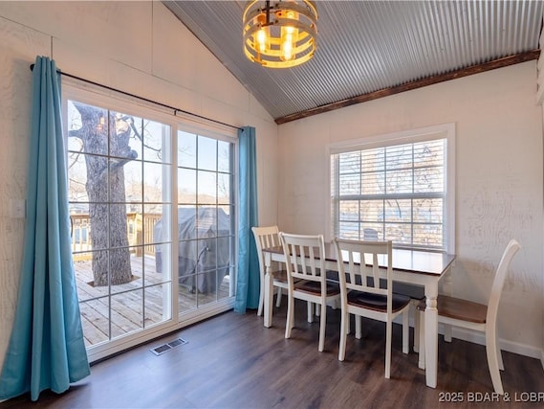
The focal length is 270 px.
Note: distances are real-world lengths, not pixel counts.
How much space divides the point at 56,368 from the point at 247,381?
124 centimetres

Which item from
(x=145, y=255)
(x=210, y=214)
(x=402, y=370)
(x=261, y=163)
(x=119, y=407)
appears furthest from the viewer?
(x=261, y=163)

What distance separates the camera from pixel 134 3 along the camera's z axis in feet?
7.83

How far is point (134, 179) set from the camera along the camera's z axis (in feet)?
8.02

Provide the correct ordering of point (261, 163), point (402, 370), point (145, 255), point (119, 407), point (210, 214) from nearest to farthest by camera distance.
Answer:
point (119, 407), point (402, 370), point (145, 255), point (210, 214), point (261, 163)

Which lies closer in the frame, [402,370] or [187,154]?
[402,370]

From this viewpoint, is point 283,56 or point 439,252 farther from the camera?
point 439,252

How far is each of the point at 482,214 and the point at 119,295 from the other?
329 centimetres

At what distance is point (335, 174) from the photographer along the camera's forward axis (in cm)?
350

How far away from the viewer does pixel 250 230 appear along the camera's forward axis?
3.26 metres

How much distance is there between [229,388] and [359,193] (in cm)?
241

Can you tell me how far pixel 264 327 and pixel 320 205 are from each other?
163 centimetres

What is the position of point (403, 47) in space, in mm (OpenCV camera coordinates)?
(1186, -1412, 2476)

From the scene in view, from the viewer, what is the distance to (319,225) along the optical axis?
3.58m

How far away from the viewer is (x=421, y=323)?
2.14m

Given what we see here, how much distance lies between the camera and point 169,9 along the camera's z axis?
267 centimetres

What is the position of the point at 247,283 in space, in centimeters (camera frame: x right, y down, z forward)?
(-30, 92, 322)

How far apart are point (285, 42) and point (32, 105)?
1.73m

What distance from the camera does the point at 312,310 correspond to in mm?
3036

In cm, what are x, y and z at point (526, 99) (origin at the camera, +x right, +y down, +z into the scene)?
(211, -87, 230)

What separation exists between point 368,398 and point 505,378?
42.4 inches

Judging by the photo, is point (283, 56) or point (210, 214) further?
point (210, 214)

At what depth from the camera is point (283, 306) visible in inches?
134
